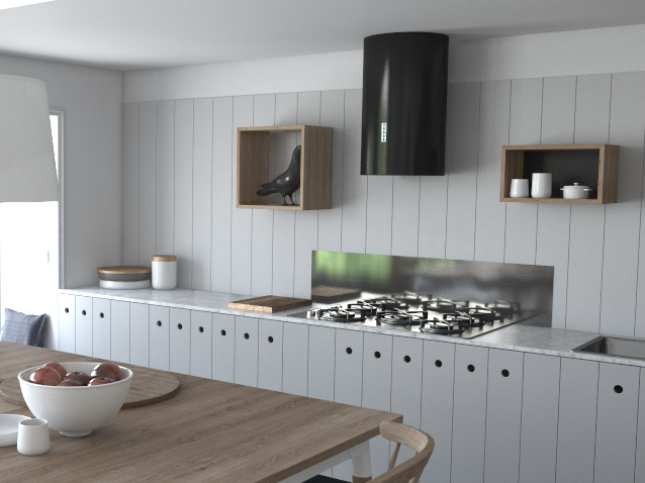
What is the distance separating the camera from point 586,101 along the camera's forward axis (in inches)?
170

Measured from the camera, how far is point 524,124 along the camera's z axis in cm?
447

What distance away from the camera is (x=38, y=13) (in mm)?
3714

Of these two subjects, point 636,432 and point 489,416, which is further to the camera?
point 489,416

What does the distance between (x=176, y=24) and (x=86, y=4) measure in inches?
22.9

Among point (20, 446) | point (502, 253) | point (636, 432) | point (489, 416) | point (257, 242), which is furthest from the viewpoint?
point (257, 242)

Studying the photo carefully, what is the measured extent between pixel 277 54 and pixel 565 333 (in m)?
2.15

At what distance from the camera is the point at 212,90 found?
5440mm

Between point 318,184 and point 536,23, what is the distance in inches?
55.0

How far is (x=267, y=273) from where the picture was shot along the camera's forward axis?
528cm

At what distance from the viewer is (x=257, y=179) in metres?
5.14

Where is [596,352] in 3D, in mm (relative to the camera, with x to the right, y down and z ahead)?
(1195, 487, 4103)

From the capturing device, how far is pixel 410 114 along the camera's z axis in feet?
14.3

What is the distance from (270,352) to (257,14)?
173 cm

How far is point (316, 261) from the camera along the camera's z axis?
5.10m

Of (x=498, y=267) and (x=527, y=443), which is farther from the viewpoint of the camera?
(x=498, y=267)

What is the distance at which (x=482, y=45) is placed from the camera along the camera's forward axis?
4.56m

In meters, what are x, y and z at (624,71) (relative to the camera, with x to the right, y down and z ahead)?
(1.34, -0.77, 4.24)

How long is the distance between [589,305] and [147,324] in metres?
2.35

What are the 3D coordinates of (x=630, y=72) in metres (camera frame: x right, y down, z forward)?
(1.36, -0.76, 4.21)

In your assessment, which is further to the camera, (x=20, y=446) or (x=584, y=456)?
(x=584, y=456)

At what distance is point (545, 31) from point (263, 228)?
6.20 feet

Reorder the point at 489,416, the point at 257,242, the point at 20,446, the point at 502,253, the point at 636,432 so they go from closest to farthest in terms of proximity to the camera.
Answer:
the point at 20,446 < the point at 636,432 < the point at 489,416 < the point at 502,253 < the point at 257,242
